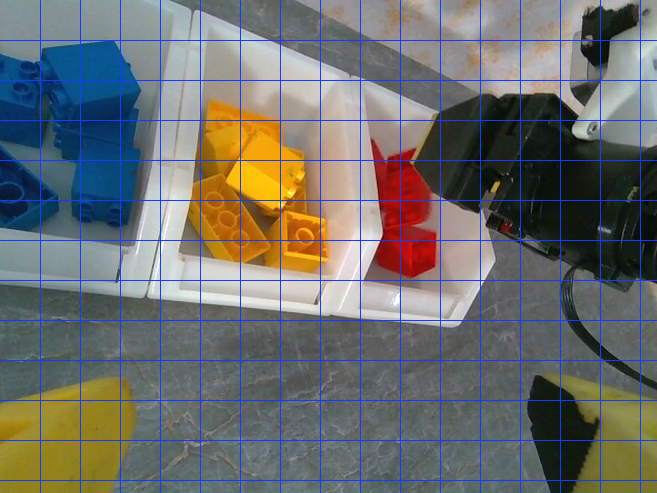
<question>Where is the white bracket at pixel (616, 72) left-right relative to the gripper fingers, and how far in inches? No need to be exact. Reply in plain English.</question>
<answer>5 inches to the right or so.</answer>
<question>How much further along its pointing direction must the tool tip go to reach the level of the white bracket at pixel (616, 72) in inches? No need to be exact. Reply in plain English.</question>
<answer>Around 6 inches forward.</answer>
